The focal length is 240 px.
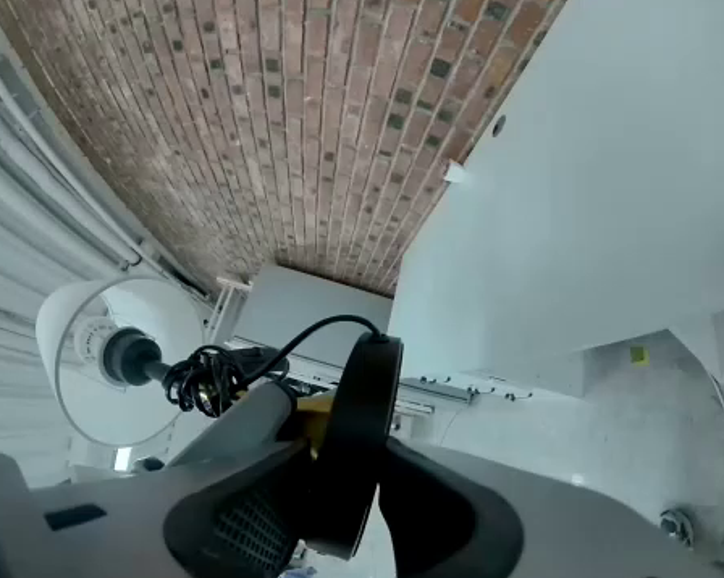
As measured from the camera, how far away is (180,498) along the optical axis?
4.0cm

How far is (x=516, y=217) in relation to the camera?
38.9cm

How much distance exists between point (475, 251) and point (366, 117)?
0.48 m

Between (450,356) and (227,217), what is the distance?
4.128 feet

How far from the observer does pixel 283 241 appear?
51.61 inches

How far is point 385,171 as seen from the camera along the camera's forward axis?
2.588ft

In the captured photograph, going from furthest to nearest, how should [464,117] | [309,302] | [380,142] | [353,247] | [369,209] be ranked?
1. [309,302]
2. [353,247]
3. [369,209]
4. [380,142]
5. [464,117]

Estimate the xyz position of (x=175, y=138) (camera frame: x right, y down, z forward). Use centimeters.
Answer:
(-71.1, -61.8, 73.9)

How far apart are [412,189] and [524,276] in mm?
593

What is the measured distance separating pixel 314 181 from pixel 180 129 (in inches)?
22.11

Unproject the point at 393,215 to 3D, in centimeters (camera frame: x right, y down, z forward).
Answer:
(12.7, -29.4, 96.6)

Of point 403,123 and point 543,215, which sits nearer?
point 543,215

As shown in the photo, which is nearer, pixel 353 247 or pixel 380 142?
pixel 380 142

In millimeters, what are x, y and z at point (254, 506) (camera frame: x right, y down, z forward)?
(-33, 68, 55)

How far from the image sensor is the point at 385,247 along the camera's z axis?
117.1 cm

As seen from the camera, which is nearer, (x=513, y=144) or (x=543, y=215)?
(x=543, y=215)

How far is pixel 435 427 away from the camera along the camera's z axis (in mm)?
1691

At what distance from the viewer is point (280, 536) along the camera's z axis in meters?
0.07

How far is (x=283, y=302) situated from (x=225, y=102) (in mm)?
1007

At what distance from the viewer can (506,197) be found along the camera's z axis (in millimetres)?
429

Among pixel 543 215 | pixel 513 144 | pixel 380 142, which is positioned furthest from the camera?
pixel 380 142

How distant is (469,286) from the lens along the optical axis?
49.6cm

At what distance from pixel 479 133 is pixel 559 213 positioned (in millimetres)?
444
